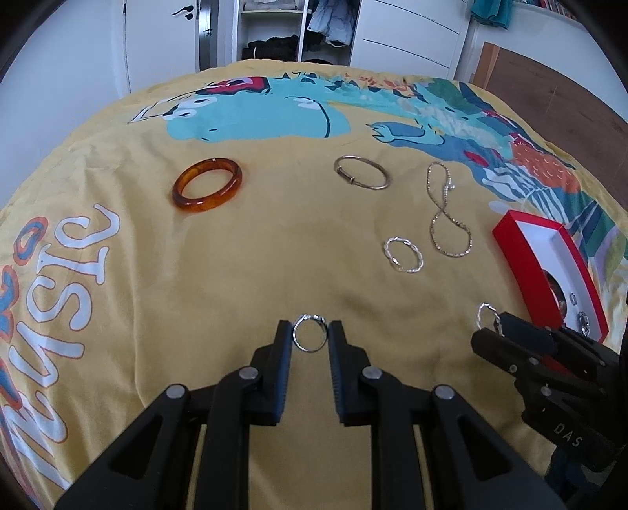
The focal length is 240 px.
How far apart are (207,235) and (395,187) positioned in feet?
0.685

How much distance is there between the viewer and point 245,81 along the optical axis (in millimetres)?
497

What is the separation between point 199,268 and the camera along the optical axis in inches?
6.56

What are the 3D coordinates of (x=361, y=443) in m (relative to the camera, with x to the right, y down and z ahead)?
(0.029, 0.102, 0.107)

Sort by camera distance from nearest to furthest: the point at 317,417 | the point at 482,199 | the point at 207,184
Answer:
the point at 317,417 < the point at 207,184 < the point at 482,199

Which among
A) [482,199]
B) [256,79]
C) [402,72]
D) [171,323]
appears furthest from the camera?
[402,72]

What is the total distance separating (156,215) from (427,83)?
1129 millimetres

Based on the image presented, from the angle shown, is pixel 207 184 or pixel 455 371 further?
pixel 207 184

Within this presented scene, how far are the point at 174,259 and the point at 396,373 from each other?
7.08 inches

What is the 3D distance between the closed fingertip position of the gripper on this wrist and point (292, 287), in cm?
4.4

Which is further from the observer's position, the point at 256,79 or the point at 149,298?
the point at 256,79

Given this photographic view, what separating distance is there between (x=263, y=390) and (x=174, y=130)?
1.316 feet

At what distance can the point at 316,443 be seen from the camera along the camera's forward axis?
0.106m

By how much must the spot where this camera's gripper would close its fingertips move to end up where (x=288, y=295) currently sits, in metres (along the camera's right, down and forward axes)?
(-0.015, -0.013, 0.033)

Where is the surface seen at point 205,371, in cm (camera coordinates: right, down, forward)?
(-6.2, 6.3, 12.3)

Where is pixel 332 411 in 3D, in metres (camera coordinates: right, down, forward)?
(0.012, 0.084, 0.119)

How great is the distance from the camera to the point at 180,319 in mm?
139

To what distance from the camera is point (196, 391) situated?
0.225 feet

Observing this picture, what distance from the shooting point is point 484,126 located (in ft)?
1.796

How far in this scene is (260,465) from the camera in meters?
0.094

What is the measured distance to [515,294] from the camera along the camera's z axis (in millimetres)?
183

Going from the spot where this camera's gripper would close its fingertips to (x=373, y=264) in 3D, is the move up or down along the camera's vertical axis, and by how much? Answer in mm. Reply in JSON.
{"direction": "up", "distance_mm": 35}

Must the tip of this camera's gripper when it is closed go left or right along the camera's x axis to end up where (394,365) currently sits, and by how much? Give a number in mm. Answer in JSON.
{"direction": "right", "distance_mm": 55}

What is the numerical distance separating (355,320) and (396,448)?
117mm

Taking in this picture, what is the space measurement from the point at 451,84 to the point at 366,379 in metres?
1.174

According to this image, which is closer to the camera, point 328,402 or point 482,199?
point 328,402

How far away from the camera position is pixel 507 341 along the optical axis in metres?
0.105
